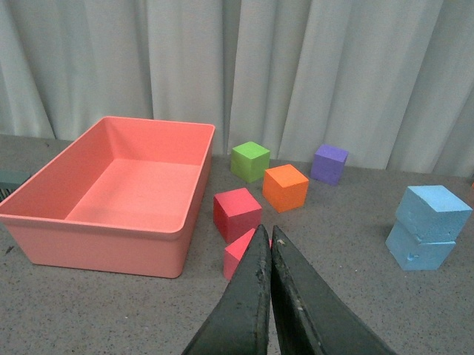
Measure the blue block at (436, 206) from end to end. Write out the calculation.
Real size ≈ 8.2 cm
Endpoints: (415, 235), (448, 190)
Apparent size = √((448 − 415)² + (235 − 190)²) = 56 px
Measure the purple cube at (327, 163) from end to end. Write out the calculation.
Real size ≈ 7.9 cm
Endpoints: (322, 181), (333, 146)
Apparent size = √((333 − 322)² + (181 − 146)²) = 37 px
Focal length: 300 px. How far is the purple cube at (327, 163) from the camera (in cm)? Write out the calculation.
Depth = focal length × real size ÷ apparent size = 300 × 7.9 ÷ 37 = 64.1 cm
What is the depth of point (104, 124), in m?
0.624
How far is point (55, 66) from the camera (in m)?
0.679
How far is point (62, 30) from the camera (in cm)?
63.3
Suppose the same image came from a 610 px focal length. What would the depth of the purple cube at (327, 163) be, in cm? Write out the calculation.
Depth = focal length × real size ÷ apparent size = 610 × 7.9 ÷ 37 = 130.2 cm
